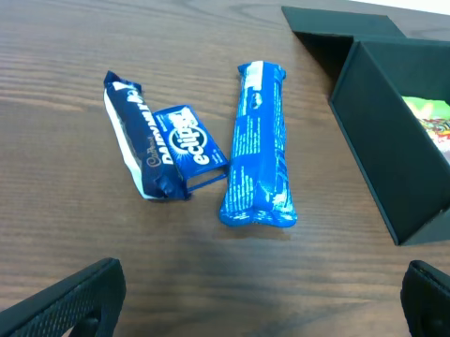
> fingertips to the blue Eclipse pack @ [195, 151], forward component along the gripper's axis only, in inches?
around 6.2 inches
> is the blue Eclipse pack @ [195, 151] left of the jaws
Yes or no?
yes
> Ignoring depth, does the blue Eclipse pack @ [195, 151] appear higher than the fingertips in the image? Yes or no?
yes
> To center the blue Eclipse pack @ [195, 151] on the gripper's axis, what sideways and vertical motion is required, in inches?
left: 2.1 inches, down: 0.9 inches
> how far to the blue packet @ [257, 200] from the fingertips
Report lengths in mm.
around 126 millimeters
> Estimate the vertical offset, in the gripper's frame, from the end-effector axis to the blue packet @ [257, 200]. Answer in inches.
down: 1.8 inches
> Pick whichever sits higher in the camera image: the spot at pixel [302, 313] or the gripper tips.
the gripper tips
